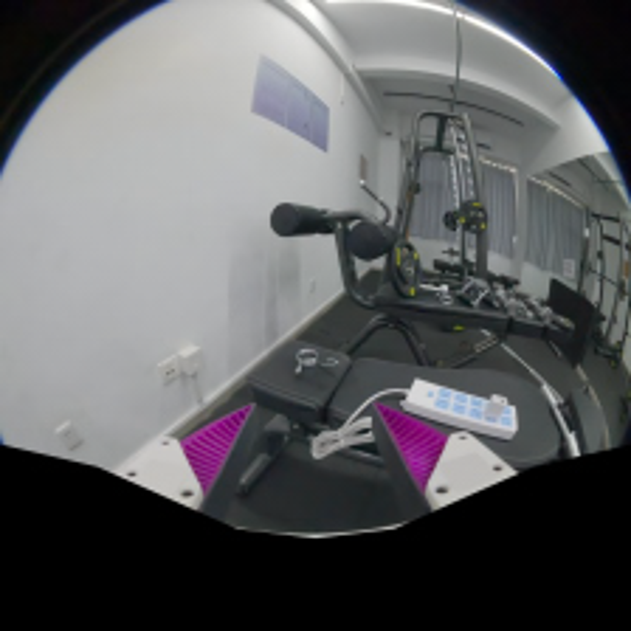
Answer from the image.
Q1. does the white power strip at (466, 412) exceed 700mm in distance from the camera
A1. No

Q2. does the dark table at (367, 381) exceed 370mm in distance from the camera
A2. Yes

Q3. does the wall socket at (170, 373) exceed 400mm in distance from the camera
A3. Yes

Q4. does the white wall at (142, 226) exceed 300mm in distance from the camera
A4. Yes

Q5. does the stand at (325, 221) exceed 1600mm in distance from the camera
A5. No

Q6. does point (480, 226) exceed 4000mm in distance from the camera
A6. No

